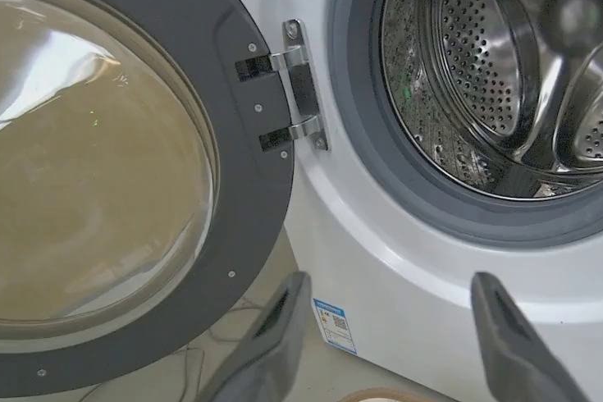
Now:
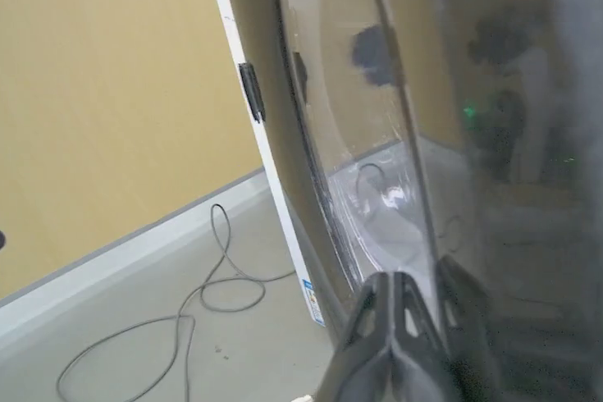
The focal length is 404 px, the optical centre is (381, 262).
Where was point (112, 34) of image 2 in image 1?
hidden
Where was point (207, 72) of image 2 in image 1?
hidden
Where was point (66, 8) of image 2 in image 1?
hidden
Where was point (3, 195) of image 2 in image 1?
hidden
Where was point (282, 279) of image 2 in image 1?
hidden
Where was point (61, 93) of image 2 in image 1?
hidden
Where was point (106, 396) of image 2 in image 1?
out of view
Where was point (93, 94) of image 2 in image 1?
hidden
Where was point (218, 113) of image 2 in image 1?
hidden
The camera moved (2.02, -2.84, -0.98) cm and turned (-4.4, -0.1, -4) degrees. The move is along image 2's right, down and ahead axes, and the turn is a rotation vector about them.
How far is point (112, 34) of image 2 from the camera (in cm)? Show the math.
Match in image 1: hidden, so can't triangulate
Depth ≈ 83.4 cm
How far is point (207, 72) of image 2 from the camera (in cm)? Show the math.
Match in image 1: hidden, so can't triangulate
Depth ≈ 100.1 cm
